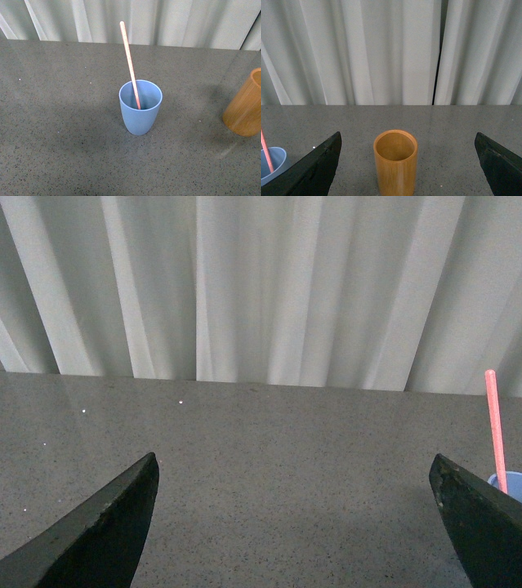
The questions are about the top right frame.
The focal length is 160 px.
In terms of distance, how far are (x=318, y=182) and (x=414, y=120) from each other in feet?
1.698

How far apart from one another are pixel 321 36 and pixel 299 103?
12.59 inches

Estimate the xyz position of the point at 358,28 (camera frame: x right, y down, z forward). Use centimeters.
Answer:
(-10.5, -22.5, 50.8)

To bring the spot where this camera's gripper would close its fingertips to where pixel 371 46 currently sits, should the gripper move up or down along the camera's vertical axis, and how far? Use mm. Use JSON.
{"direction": "up", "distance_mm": 202}

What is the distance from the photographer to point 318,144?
0.485 meters

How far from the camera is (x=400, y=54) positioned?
0.585 m

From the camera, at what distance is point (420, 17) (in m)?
0.491

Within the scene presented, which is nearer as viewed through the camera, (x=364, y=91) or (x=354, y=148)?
(x=354, y=148)

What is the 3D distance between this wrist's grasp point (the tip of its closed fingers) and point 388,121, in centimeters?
48.1

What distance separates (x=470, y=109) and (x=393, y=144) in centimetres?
41.8

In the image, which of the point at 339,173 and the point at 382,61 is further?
the point at 382,61

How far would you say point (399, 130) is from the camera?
13.47 inches

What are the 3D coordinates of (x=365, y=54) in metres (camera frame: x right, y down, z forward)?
(-0.089, -0.156, 0.551)

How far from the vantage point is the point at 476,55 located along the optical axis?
0.566 metres

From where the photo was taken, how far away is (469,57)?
0.590 m

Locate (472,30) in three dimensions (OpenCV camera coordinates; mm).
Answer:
(274, -235, 546)

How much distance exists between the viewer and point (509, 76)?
600 mm

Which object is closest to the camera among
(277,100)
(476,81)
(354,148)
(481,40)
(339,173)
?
(339,173)

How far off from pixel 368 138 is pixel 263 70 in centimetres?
50.1

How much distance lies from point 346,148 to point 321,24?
39.0 cm

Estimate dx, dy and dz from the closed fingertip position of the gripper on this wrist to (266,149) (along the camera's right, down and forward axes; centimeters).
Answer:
(-25.2, 7.5, 21.3)

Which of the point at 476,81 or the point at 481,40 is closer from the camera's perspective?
the point at 481,40

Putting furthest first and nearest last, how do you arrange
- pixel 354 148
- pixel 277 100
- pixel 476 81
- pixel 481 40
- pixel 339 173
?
pixel 277 100, pixel 476 81, pixel 481 40, pixel 354 148, pixel 339 173

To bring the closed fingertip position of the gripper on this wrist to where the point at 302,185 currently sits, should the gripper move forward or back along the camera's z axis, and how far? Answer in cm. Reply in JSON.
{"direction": "back", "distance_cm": 3.6}

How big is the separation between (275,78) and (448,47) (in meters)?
0.645

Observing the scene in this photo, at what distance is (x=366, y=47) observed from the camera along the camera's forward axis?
53.7 centimetres

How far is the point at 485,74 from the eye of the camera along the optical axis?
59.7 centimetres
